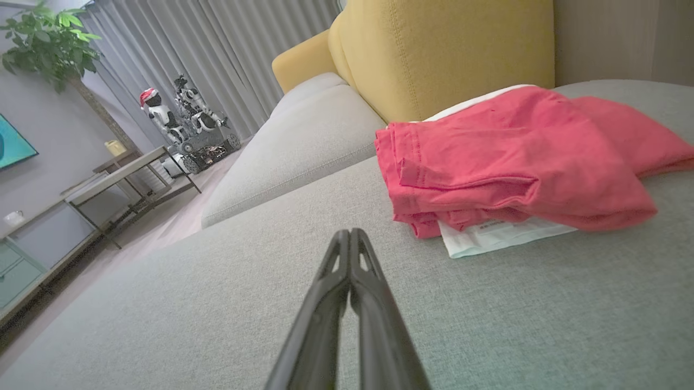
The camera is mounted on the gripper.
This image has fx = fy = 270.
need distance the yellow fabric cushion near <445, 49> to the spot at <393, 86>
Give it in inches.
Around 4.8 in.

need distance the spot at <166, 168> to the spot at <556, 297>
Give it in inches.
Around 156.8 in.

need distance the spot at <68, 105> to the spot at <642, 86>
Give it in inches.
Around 159.4 in.

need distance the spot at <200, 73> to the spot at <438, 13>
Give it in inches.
Around 146.5 in.

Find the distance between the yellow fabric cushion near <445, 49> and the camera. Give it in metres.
0.466 m from the camera.

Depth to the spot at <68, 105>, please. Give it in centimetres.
257.6 cm, roughly.

